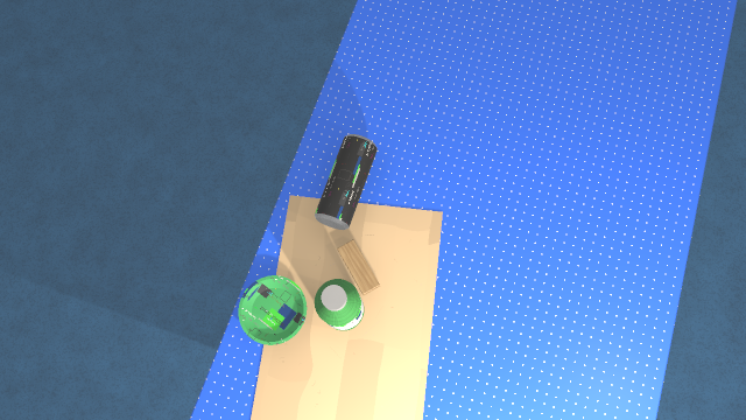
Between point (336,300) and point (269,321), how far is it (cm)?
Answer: 17 cm.
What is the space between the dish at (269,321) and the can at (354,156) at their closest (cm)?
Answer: 9 cm.
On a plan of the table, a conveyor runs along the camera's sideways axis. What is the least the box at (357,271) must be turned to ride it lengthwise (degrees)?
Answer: 60°.
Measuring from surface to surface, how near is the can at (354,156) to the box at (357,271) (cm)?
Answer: 2 cm.
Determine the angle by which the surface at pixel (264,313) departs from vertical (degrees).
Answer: 90°.
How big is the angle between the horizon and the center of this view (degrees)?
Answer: 73°.
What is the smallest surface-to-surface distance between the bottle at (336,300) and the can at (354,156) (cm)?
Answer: 8 cm.
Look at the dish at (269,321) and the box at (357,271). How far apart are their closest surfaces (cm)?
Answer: 7 cm.
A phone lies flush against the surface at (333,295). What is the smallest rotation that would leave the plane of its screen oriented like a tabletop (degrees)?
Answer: 0°.
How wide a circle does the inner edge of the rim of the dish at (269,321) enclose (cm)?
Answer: 9 cm.
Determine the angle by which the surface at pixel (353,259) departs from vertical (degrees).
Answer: 89°.
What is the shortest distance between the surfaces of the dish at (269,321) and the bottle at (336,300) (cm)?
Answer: 2 cm.
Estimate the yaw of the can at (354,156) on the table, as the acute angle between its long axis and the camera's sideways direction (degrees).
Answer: 71°.
